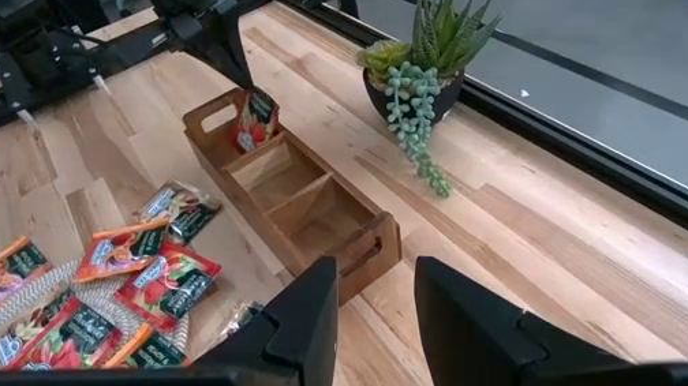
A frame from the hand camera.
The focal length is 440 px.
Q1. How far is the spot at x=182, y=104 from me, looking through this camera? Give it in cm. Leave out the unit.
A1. 57.4

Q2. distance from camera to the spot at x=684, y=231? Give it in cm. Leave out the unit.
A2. 34.5

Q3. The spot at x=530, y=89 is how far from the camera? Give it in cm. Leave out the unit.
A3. 183.5

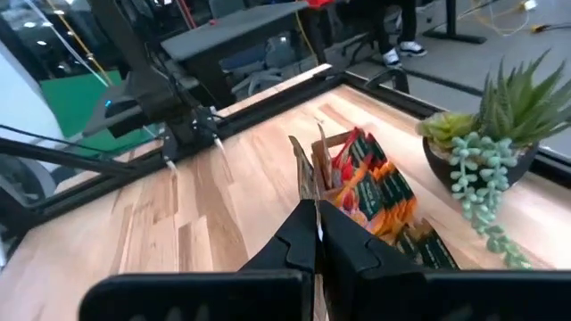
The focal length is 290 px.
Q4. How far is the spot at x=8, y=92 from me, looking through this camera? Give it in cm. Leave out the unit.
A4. 258.4

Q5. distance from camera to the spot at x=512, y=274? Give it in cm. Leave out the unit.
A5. 3.5

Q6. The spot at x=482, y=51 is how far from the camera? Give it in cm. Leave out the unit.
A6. 248.7

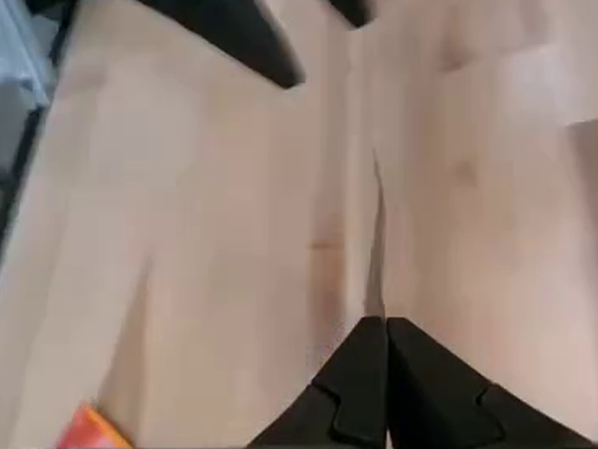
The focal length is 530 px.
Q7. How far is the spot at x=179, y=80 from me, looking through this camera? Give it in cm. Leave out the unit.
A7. 31.3

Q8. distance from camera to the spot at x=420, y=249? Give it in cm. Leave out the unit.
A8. 19.2

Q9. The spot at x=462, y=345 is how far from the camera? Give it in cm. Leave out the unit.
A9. 16.9

